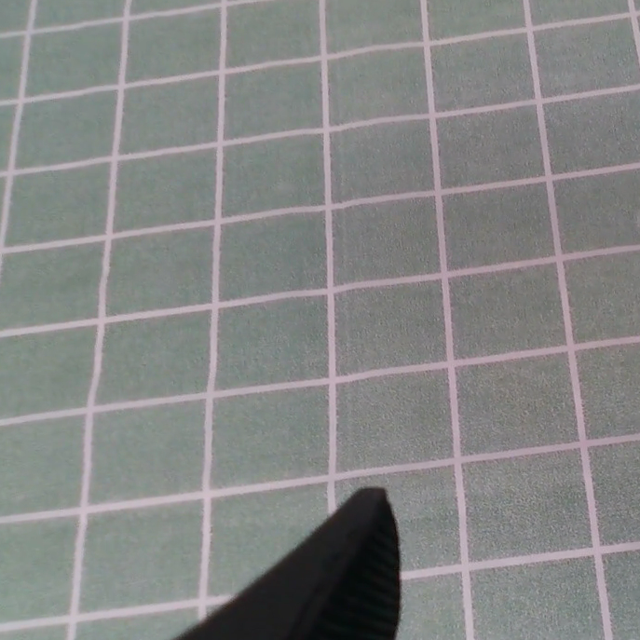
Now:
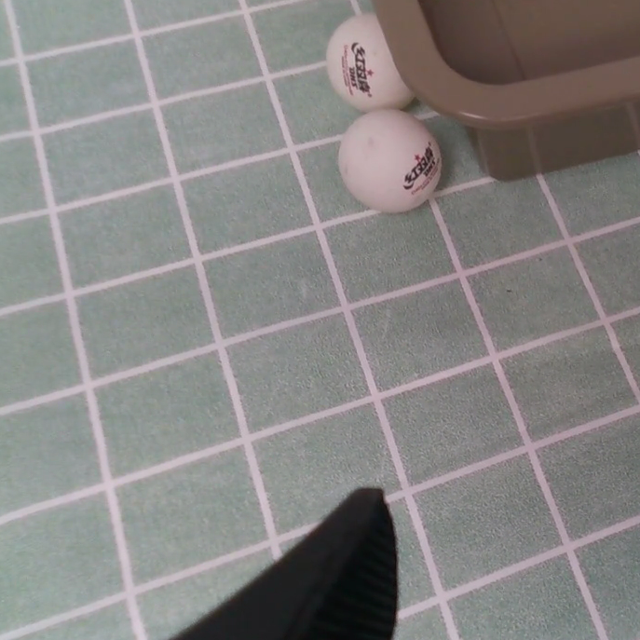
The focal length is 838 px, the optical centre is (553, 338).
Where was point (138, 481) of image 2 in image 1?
[475, 365]
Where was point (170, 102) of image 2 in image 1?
[542, 29]
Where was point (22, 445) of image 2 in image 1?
[386, 316]
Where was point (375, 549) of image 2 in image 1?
on the gripper
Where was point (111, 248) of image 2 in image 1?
[477, 156]
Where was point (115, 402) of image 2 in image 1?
[464, 294]
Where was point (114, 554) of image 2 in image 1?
[448, 425]
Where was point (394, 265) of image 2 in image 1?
out of view
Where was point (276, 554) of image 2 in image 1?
[583, 457]
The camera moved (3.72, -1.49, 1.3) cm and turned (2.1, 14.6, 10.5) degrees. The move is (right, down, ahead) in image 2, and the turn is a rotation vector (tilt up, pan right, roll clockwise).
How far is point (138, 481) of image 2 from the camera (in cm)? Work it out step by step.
Same point in image 1: (475, 365)
Lens distortion: small
With the camera's turn undone = (475, 365) rotated by (-2.1, -14.6, -10.5) degrees = (260, 433)
Disparity in x = 260 − 138 = 122 px
Pixels from centre = 260 − 553 = -293 px
Depth = (focal length × move right − pixels from centre × move ahead) ÷ disparity = (838 × 3.72 − (-293) × 1.3) ÷ 122 = (3117.36 − (-380.9)) ÷ 122 = 3498.26 ÷ 122 = 28.7 cm
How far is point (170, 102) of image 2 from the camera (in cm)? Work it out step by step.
Same point in image 1: (542, 29)
Lens distortion: small
With the camera's turn undone = (542, 29) rotated by (-2.1, -14.6, -10.5) degrees = (269, 78)
Disparity in x = 269 − 170 = 99 px
Pixels from centre = 269 − 553 = -284 px
Depth = (focal length × move right − pixels from centre × move ahead) ÷ disparity = (838 × 3.72 − (-284) × 1.3) ÷ 99 = (3117.36 − (-369.2)) ÷ 99 = 3486.56 ÷ 99 = 35.2 cm
